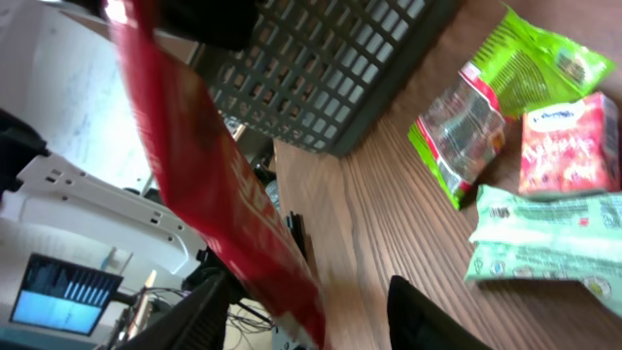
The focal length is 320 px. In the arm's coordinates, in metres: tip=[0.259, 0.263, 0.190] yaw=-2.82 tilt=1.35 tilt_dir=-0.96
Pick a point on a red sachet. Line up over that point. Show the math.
Red sachet: at (212, 192)
Spot straight below the gripper: (307, 290)
Error right in the image: about 0.016 m (as if seen from straight overhead; perspective puts the point's pixel left of the landing spot)
Error up in the image: about 0.005 m
Image right, in the arm's axes = (cos(yaw), sin(yaw)) = (cos(-2.82), sin(-2.82)) = (-0.949, -0.316)
Image up, in the arm's axes = (-sin(yaw), cos(yaw)) = (0.316, -0.949)
Move = error right * image right + error up * image up = 0.016 * (-0.949, -0.316) + 0.005 * (0.316, -0.949) = (-0.014, -0.010) m
New position = tip + move = (0.259, 0.263) + (-0.014, -0.010) = (0.245, 0.253) m
Distance to move = sqrt((-0.014)^2 + (-0.010)^2) = 0.017 m
Lined up before the move (within 0.02 m)? 0.017 < 0.02, so yes
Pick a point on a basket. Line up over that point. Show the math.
Basket: at (307, 87)
Spot straight below the gripper: (307, 290)
Error right in the image: about -0.112 m
Error up in the image: about 0.369 m
Image right, in the arm's axes = (cos(yaw), sin(yaw)) = (cos(-2.82), sin(-2.82)) = (-0.949, -0.316)
Image up, in the arm's axes = (-sin(yaw), cos(yaw)) = (0.316, -0.949)
Move = error right * image right + error up * image up = -0.112 * (-0.949, -0.316) + 0.369 * (0.316, -0.949) = (0.223, -0.315) m
New position = tip + move = (0.259, 0.263) + (0.223, -0.315) = (0.482, -0.052) m
Distance to move = sqrt(0.223^2 + (-0.315)^2) = 0.386 m
Lined up before the move (within 0.02 m)? 0.386 >= 0.02, so no
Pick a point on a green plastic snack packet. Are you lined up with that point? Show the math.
Green plastic snack packet: at (532, 71)
Spot straight below the gripper: (307, 290)
Error right in the image: about 0.089 m
Error up in the image: about 0.196 m
Image right, in the arm's axes = (cos(yaw), sin(yaw)) = (cos(-2.82), sin(-2.82)) = (-0.949, -0.316)
Image up, in the arm's axes = (-sin(yaw), cos(yaw)) = (0.316, -0.949)
Move = error right * image right + error up * image up = 0.089 * (-0.949, -0.316) + 0.196 * (0.316, -0.949) = (-0.023, -0.214) m
New position = tip + move = (0.259, 0.263) + (-0.023, -0.214) = (0.236, 0.049) m
Distance to move = sqrt((-0.023)^2 + (-0.214)^2) = 0.215 m
Lined up (within 0.02 m)? 0.215 >= 0.02, so no
